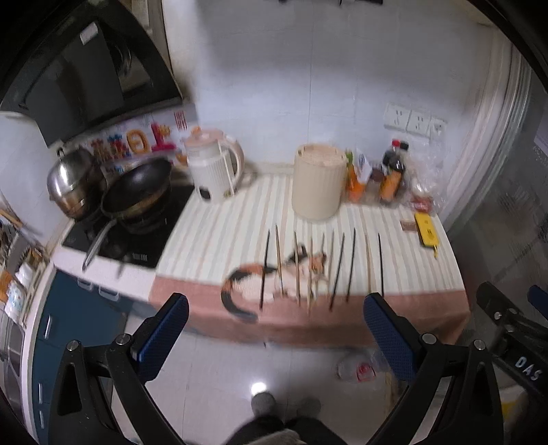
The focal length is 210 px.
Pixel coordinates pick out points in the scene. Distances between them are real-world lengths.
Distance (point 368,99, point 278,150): 32.2 centimeters
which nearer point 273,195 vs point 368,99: point 368,99
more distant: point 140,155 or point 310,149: point 140,155
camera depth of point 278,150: 62.8 centimeters
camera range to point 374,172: 57.3 centimeters
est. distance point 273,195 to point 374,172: 33.0 centimeters
